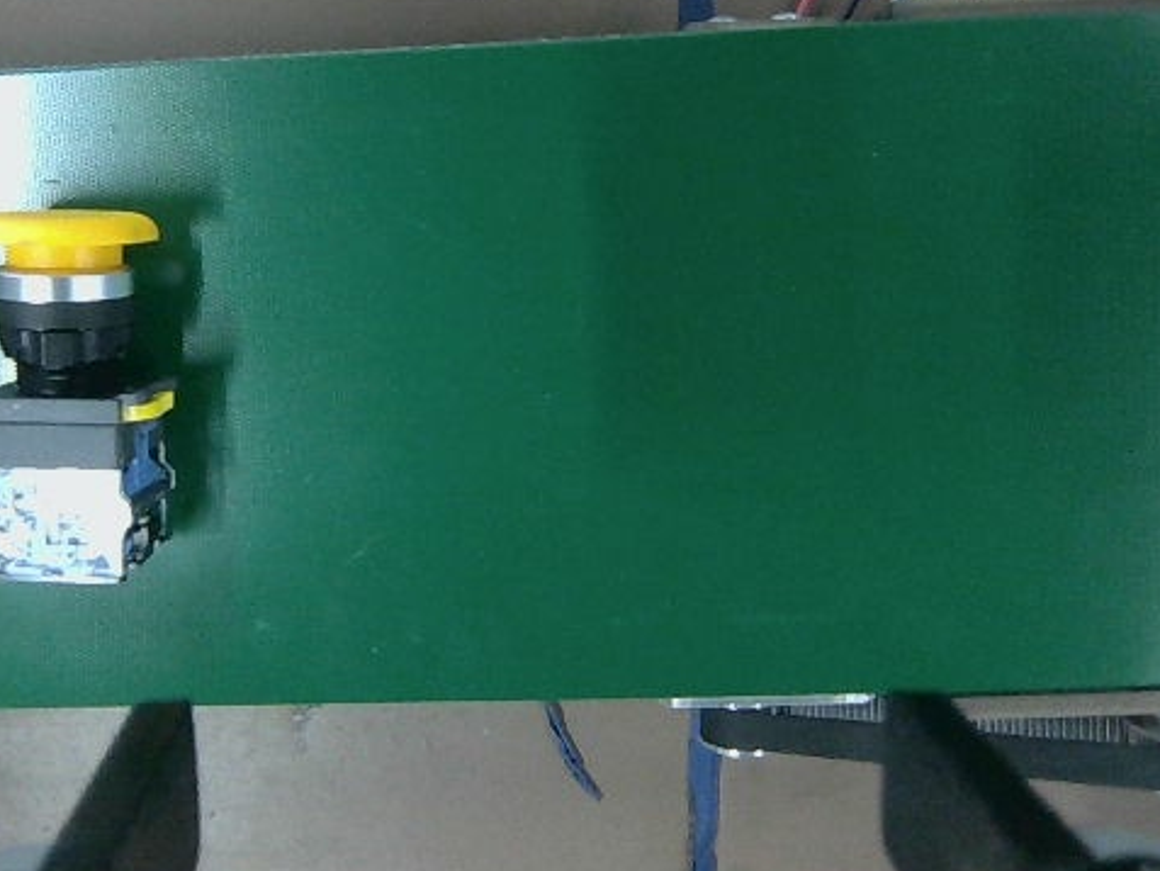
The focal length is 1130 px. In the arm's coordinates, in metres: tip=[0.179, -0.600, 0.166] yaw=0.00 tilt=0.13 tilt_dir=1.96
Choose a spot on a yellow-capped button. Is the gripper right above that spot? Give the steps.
Yellow-capped button: at (52, 239)
Where the gripper would land: (526, 568)
Error right in the image ≈ -0.101 m
Error up in the image ≈ 0.077 m
Image right, in the arm's axes = (cos(yaw), sin(yaw)) = (cos(0.00), sin(0.00)) = (1.000, 0.000)
Image up, in the arm's axes = (-sin(yaw), cos(yaw)) = (0.000, 1.000)
Move = error right * image right + error up * image up = -0.101 * (1.000, 0.000) + 0.077 * (0.000, 1.000) = (-0.101, 0.077) m
Goal = tip + move = (0.179, -0.600) + (-0.101, 0.077) = (0.078, -0.523) m
Length of the move = sqrt((-0.101)^2 + 0.077^2) = 0.127 m
Lined up (within 0.02 m)? 0.127 >= 0.02, so no
